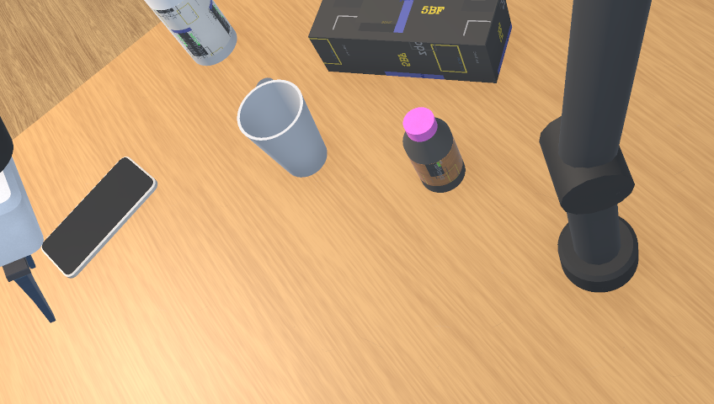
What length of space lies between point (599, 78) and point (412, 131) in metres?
0.287

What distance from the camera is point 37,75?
2.397 m

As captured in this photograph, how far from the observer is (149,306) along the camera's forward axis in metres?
0.842

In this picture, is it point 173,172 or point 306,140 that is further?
point 173,172

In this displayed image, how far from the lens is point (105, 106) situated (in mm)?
1009

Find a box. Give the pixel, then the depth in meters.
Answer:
[413,38], 0.804 meters

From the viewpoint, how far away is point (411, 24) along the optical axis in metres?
0.814

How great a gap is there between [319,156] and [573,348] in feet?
1.096

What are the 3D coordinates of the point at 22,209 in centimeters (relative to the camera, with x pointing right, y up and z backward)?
(-20.3, -0.4, -46.5)

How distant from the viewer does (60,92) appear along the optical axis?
2.326 meters

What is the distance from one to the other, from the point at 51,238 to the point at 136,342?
7.64 inches

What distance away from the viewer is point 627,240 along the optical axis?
2.189 feet

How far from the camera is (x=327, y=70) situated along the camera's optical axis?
90.9cm

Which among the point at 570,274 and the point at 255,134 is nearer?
the point at 570,274

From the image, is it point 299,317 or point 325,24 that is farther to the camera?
point 325,24

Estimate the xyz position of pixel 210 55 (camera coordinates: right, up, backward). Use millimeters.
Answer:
(-184, 184, -963)

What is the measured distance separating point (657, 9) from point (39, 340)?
767 millimetres

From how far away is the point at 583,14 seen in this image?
15.93 inches

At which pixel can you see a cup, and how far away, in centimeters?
[274, 117], 83.6 centimeters
